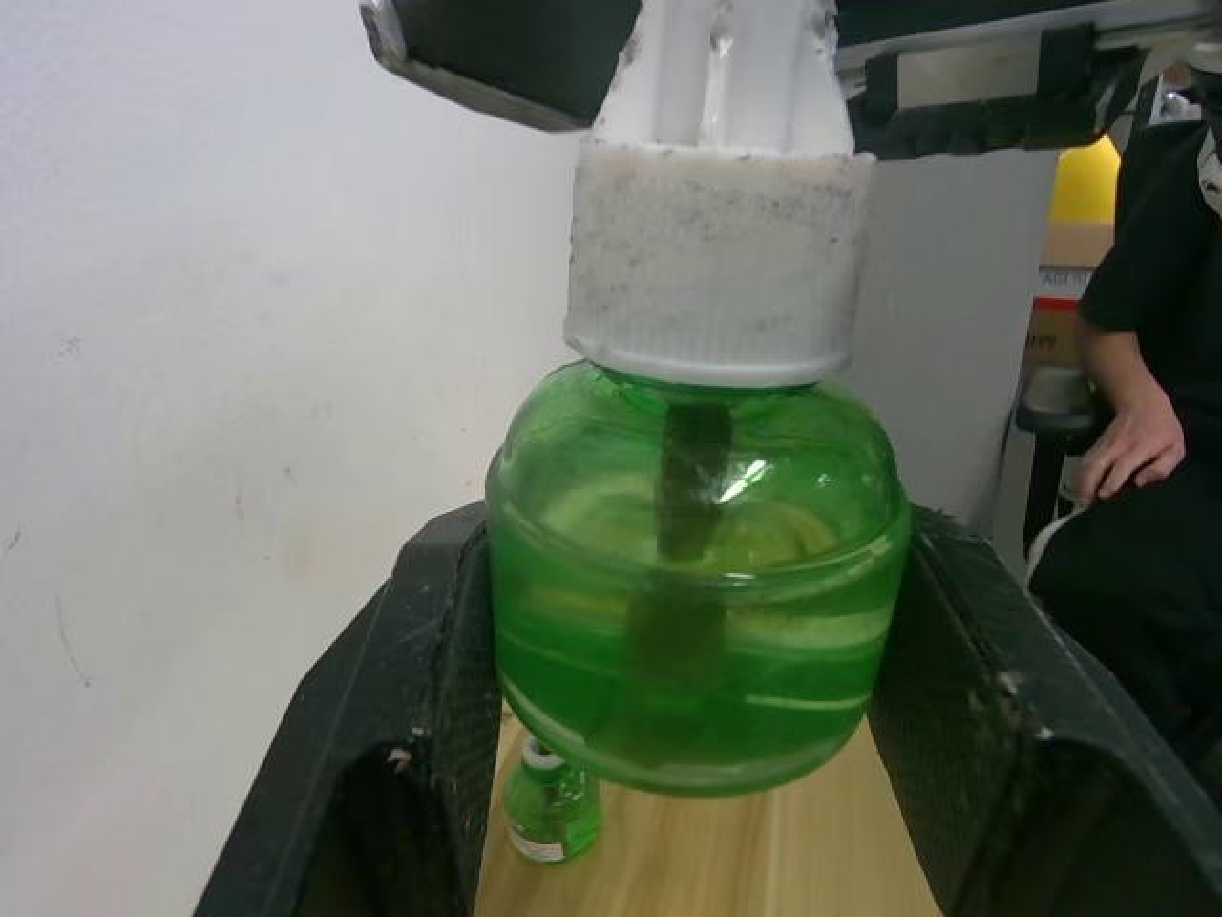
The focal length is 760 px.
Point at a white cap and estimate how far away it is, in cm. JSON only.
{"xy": [722, 190], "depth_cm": 5.7}
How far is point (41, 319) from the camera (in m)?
0.250
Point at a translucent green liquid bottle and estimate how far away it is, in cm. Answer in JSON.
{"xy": [701, 543], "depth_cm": 6.4}
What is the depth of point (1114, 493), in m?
0.856
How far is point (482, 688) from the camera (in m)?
0.073
